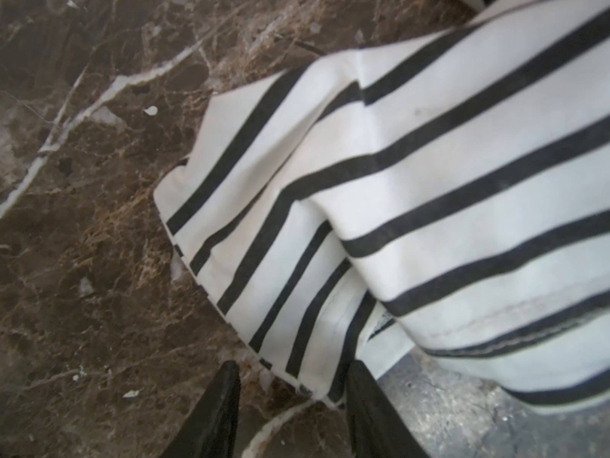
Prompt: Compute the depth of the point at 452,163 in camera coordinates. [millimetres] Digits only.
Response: 63

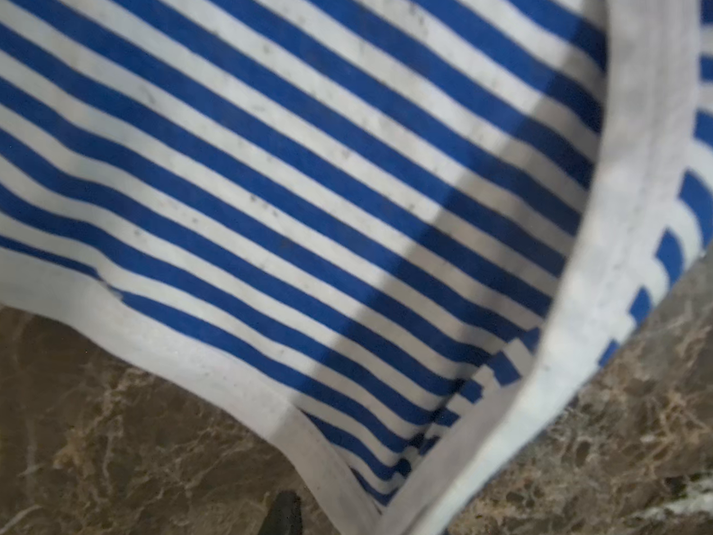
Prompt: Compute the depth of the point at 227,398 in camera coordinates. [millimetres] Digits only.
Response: 96

